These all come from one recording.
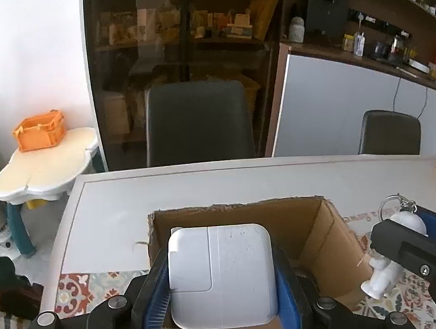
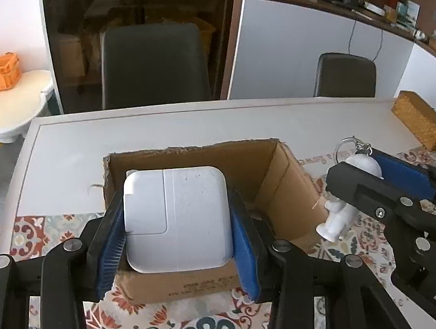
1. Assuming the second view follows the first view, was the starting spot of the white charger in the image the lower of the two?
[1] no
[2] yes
2
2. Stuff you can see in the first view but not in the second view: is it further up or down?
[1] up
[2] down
1
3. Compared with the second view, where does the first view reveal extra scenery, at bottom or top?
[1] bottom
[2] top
2
